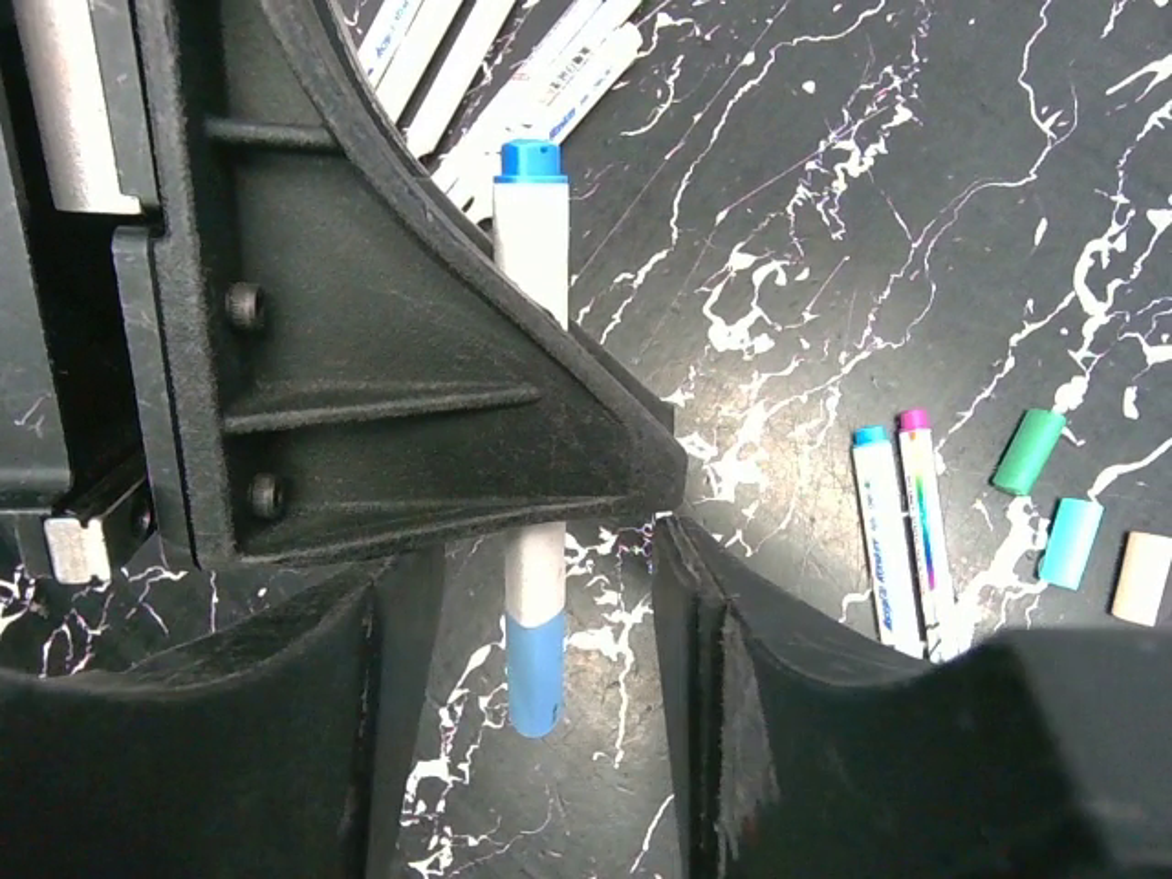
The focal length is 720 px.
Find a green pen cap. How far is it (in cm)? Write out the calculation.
Position in the image: (1039, 431)
Edge pixels: (1007, 492), (1050, 411)
Apparent span = sqrt((1050 - 1007)**2 + (492 - 411)**2) = 92 px
Physical span ~ 3.1 cm
Depth = focal length * physical span / apparent span = 720 * 3.1 / 92 = 24.3 cm
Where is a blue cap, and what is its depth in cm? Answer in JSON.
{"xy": [526, 160], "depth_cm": 12.1}
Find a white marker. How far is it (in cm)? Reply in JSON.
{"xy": [872, 453], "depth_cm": 25.6}
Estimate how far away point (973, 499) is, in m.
0.258
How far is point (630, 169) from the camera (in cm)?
29.0
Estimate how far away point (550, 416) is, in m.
0.125
